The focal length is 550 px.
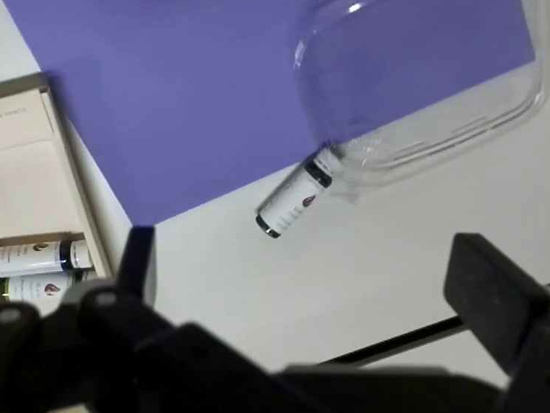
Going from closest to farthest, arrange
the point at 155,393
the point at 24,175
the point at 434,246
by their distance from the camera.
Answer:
the point at 155,393 → the point at 24,175 → the point at 434,246

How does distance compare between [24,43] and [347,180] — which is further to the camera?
[347,180]

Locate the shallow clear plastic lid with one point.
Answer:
(467, 134)

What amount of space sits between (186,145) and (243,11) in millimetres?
105

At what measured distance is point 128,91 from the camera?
1.260ft

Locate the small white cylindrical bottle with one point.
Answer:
[293,202]

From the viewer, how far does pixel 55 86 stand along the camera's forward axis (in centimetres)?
37.4

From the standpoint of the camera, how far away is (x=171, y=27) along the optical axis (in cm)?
37.2

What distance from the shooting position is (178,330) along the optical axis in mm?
97

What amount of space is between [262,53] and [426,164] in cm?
15.9

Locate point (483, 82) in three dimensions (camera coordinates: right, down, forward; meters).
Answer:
(0.153, -0.093, 0.428)

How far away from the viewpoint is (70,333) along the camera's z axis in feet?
0.357

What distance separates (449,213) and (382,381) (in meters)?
0.390

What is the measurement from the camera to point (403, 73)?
1.355 ft

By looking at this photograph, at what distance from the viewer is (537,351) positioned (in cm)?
10.1

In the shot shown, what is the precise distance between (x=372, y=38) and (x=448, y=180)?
0.133m

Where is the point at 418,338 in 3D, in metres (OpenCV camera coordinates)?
(0.127, 0.118, 0.519)

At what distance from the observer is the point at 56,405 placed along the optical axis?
0.367 ft

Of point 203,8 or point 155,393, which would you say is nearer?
point 155,393
